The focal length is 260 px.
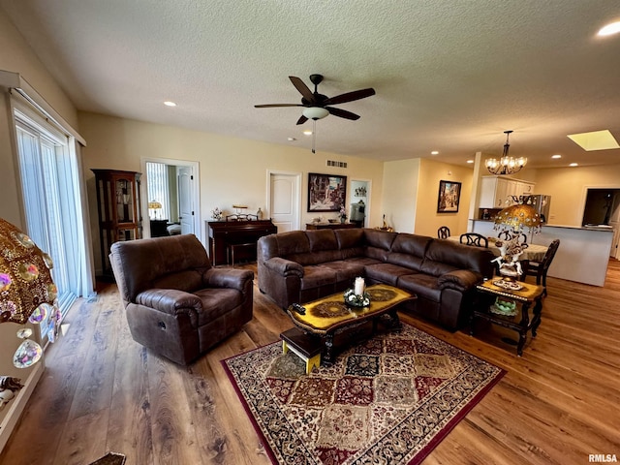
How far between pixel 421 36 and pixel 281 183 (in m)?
4.56

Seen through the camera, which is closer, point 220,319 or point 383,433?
point 383,433

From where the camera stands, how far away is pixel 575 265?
4812 millimetres

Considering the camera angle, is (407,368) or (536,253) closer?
(407,368)

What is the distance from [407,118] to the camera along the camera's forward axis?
3.78 metres

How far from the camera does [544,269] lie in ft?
12.4

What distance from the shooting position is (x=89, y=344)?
8.02 feet

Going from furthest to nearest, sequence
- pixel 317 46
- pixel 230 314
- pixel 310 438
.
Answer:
pixel 230 314
pixel 317 46
pixel 310 438

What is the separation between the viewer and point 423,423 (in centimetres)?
170

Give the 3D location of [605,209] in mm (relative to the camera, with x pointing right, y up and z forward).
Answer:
(8678, 668, 7547)

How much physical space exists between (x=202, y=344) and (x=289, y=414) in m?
0.98

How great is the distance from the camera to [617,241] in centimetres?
704

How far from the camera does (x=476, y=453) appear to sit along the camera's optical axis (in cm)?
151

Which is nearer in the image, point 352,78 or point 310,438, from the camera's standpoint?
point 310,438

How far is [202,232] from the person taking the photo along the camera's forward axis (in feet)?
17.2

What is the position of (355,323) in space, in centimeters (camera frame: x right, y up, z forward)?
(40, -80, 229)

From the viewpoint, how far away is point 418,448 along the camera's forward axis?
5.03ft

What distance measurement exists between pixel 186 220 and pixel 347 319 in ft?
14.9

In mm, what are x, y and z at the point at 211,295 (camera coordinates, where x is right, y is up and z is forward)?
(-960, -620, 2514)

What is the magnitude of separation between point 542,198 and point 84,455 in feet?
30.9

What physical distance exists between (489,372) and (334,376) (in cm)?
134

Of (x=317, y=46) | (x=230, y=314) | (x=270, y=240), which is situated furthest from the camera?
(x=270, y=240)

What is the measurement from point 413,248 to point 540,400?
236 centimetres
